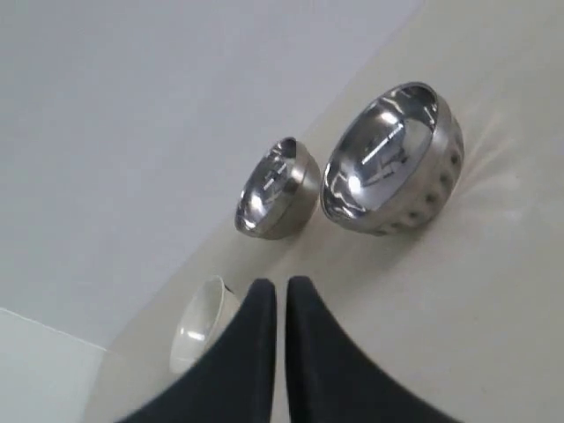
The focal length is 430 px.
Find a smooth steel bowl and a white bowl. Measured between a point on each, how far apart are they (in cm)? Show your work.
Smooth steel bowl: pixel (390, 176), depth ≈ 42.3 cm
White bowl: pixel (212, 307), depth ≈ 45.8 cm
Offset in the image plane ≈ 22.5 cm
Depth offset = 45.8 - 42.3 = 3.5 cm
Straight-line distance = √(offset in the image plane² + depth offset²) = √(22.5² + 3.5²) = 22.8 cm
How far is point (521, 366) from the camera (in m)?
0.25
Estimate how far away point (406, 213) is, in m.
0.35
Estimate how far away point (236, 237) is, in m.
0.72
